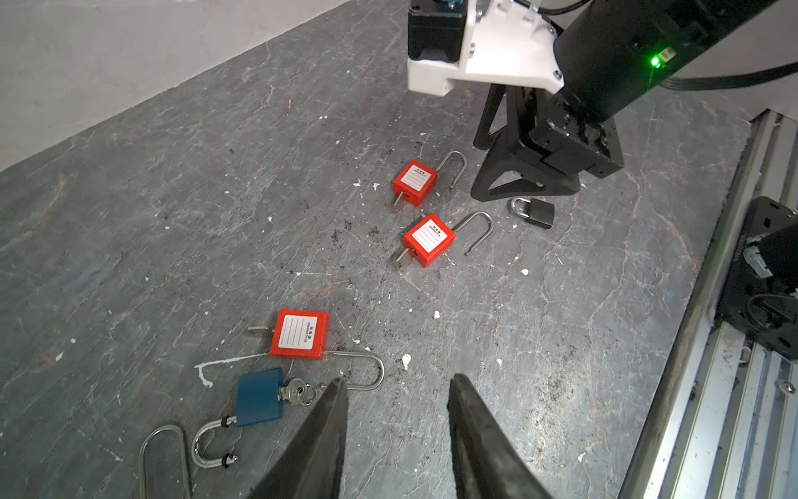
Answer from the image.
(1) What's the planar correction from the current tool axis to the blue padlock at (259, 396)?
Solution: Left: 116 mm, down: 131 mm
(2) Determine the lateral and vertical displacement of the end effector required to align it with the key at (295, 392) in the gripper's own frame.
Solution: Left: 88 mm, down: 138 mm
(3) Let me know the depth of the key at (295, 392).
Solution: 246 mm
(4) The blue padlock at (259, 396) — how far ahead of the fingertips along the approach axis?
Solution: 95 mm
